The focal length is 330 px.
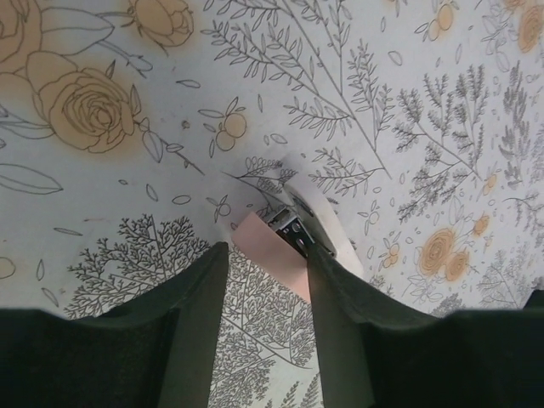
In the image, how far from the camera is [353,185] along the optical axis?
0.181 metres

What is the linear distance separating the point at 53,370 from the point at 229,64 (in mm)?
118

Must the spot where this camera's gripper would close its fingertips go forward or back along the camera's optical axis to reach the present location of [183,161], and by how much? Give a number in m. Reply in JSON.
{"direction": "back", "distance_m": 0.019}

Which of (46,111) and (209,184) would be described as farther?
(209,184)

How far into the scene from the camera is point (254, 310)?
0.578 feet

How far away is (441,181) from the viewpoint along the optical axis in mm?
221

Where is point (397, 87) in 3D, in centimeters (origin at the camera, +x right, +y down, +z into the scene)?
(6.5, -6.4, 17.3)

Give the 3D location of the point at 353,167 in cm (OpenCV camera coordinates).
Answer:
(4.2, -2.2, 17.7)

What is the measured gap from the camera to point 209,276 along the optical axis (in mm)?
105

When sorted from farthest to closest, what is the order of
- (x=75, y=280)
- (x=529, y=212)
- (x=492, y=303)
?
(x=492, y=303)
(x=529, y=212)
(x=75, y=280)

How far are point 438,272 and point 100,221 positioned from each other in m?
0.243

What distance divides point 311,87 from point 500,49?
5.74 inches

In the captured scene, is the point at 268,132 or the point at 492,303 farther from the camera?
the point at 492,303

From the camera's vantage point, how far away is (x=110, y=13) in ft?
0.338

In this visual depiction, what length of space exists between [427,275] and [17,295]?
25.3 cm

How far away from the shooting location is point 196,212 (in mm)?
141

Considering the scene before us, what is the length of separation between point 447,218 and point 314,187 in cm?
14.7

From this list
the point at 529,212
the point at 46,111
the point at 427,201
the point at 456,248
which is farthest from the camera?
the point at 529,212

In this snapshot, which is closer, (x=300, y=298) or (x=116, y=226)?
(x=116, y=226)

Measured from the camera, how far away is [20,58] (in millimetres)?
96

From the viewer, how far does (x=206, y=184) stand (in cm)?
13.9

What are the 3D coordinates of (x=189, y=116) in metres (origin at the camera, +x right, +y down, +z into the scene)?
(-0.032, -0.035, 0.126)

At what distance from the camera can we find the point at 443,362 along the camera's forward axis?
3.5 cm

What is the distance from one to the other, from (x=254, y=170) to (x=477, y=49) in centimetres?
15.8

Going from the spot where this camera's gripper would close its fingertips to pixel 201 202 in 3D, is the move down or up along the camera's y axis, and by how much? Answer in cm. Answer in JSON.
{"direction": "up", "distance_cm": 2.1}

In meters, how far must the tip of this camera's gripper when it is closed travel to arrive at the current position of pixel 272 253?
0.006

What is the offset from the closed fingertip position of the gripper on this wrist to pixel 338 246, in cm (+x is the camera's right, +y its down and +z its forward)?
(3.3, -0.1, 0.2)
